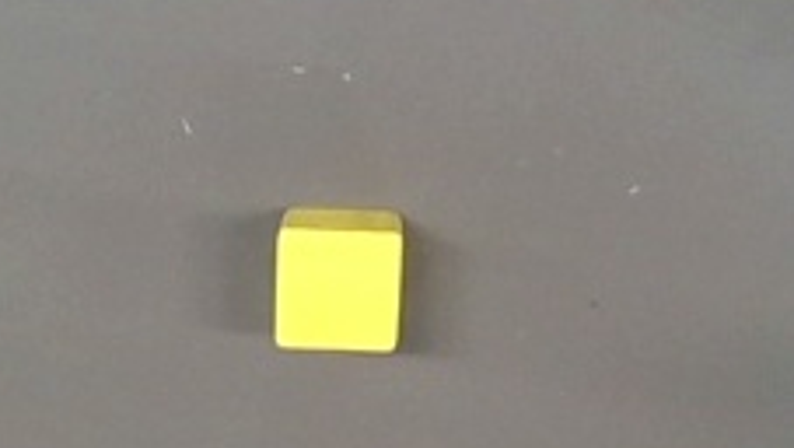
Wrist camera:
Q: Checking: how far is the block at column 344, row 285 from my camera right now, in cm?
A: 54.4 cm or so.
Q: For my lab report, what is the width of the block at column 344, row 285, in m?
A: Probably around 0.052 m.
